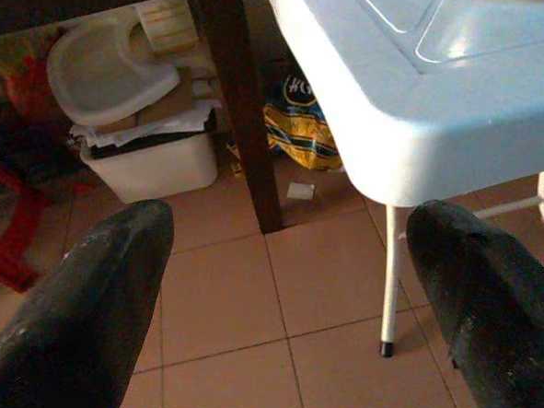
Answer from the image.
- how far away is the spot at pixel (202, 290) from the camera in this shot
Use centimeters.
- ~89.1 cm.
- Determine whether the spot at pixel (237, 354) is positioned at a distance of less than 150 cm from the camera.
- Yes.
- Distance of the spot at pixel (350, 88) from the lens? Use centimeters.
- ~14.8 cm.
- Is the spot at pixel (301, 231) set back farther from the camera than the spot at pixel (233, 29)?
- Yes.
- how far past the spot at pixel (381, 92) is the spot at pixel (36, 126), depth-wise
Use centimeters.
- ~89.9 cm.
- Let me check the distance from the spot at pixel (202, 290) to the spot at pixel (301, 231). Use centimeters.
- ~27.7 cm.
